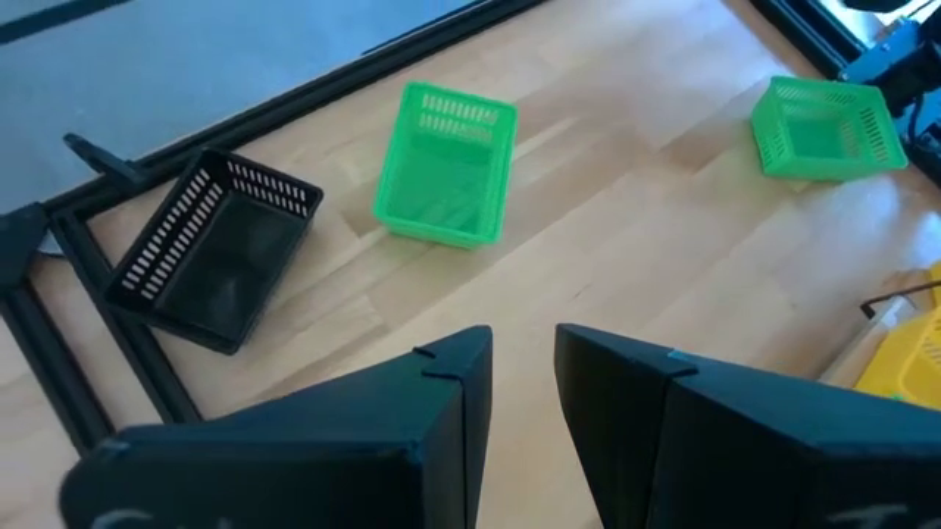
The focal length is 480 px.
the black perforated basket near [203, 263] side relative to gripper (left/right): left
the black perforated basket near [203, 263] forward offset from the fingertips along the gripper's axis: 12 in
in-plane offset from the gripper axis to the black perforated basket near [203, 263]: 10 in to the left, 3 in down
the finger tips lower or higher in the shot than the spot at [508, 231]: lower
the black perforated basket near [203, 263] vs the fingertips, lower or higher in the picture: higher
